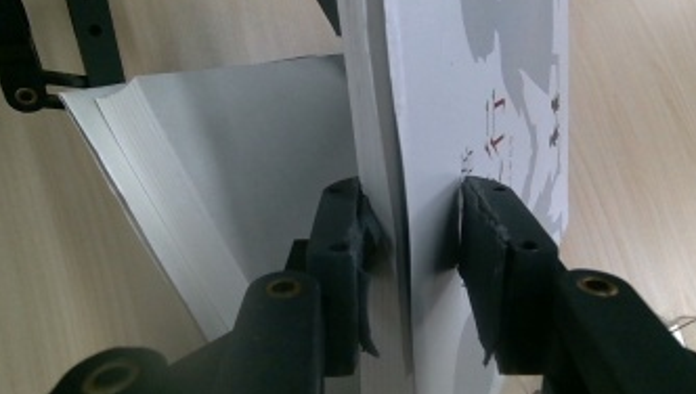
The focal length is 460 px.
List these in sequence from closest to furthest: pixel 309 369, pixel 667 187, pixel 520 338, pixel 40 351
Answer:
pixel 309 369 < pixel 520 338 < pixel 40 351 < pixel 667 187

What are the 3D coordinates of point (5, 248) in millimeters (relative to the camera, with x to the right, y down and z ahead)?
(-152, 23, 211)

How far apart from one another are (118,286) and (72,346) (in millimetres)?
31

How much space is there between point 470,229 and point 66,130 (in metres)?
0.213

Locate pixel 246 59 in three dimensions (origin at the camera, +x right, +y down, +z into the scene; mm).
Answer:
(-58, -79, 264)

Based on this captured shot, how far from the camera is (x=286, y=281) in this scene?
0.233ft

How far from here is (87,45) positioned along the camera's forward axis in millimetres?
139

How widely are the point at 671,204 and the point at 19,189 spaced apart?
1.389ft

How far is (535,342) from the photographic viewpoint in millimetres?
76

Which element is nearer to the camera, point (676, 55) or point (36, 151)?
point (36, 151)

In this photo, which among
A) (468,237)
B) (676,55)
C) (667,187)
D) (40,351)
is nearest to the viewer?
(468,237)

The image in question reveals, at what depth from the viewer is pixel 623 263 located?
315 millimetres

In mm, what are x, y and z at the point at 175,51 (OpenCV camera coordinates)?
(-94, -80, 252)

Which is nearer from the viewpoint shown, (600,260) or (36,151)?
(36,151)

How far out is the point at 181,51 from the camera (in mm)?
253

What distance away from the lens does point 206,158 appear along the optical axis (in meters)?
0.147

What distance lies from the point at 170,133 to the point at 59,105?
35 millimetres

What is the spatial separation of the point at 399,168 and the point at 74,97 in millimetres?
108

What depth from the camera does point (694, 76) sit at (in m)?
0.382

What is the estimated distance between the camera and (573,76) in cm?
33.8

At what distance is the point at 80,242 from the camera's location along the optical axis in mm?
220

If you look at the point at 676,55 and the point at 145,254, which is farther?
the point at 676,55
